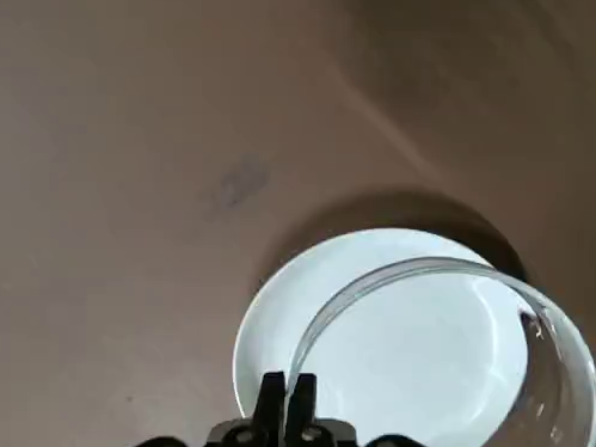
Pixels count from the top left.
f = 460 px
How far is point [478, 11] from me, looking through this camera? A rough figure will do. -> 10in
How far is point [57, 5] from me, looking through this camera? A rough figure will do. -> 10in
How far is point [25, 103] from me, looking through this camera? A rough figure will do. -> 10in
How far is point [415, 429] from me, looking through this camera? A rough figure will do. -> 12in
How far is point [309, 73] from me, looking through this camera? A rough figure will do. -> 10in
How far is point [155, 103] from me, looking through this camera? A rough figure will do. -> 10in
